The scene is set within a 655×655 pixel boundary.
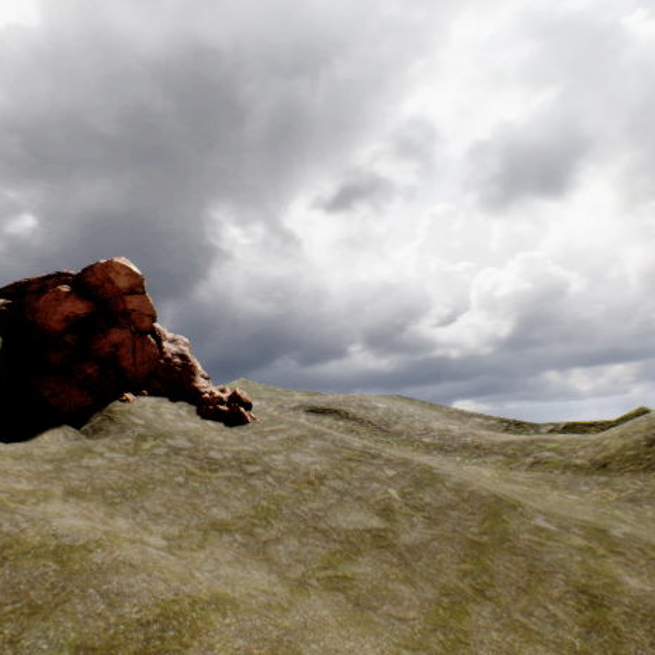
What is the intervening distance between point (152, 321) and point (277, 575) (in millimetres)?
17811

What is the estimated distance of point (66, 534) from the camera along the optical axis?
10380mm

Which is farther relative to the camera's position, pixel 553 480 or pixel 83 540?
pixel 553 480

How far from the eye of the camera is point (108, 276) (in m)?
25.4

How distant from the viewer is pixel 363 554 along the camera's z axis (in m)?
14.8

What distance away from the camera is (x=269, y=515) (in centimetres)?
1584

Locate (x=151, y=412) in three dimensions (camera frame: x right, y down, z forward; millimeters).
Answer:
(-8975, 4257, 22552)

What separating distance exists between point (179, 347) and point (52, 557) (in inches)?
795

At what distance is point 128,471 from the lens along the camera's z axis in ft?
53.1

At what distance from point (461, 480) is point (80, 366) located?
19386 millimetres

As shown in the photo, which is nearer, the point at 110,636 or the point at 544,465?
the point at 110,636

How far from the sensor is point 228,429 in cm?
2321

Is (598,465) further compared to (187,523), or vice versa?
(598,465)

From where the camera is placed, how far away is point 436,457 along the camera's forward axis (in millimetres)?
36620

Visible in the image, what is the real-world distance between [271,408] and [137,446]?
1320 inches

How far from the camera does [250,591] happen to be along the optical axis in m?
11.3

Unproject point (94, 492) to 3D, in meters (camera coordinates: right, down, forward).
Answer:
(-7.25, 5.09, 13.94)

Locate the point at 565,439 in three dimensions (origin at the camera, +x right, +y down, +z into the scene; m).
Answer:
(19.06, 8.89, 38.72)

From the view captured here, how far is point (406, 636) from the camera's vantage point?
11.6 metres

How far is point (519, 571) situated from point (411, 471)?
661 centimetres

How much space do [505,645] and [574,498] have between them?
17.5m

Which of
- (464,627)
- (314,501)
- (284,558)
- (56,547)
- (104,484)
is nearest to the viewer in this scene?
(56,547)

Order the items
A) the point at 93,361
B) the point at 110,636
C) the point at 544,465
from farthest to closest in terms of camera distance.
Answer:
the point at 544,465, the point at 93,361, the point at 110,636
